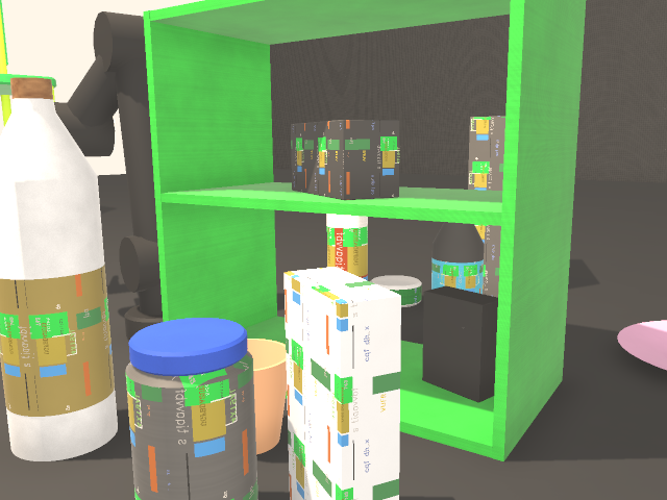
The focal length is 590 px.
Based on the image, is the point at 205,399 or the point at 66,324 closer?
the point at 205,399

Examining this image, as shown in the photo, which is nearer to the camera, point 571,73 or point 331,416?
point 331,416

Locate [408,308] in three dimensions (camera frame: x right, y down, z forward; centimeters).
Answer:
(11.7, 9.2, 93.0)

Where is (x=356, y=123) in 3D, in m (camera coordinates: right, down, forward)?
(0.022, -0.118, 0.554)

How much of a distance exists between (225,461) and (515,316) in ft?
0.821

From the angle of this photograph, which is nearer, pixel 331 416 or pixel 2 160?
pixel 331 416

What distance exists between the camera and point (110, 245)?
60.69 inches

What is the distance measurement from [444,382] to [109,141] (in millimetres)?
550

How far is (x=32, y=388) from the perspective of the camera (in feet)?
1.578

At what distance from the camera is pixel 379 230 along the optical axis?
1.745 meters

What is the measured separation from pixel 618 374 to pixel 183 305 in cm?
50.5

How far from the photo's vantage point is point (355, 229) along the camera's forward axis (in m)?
0.947

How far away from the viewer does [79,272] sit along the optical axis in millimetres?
483

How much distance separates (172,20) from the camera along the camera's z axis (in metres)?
0.632

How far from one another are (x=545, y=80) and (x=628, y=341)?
0.396 m

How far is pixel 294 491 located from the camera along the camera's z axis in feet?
1.354

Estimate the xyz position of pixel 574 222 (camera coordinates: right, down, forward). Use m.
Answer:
(0.763, -0.087, 1.877)

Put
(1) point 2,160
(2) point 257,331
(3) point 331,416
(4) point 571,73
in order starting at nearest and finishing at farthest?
(3) point 331,416
(1) point 2,160
(4) point 571,73
(2) point 257,331

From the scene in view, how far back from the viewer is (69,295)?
0.479 meters

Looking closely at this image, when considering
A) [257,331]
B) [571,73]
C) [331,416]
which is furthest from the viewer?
[257,331]

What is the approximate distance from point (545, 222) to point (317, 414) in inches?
11.28

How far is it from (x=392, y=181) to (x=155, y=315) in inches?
15.37

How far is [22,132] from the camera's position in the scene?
463 millimetres
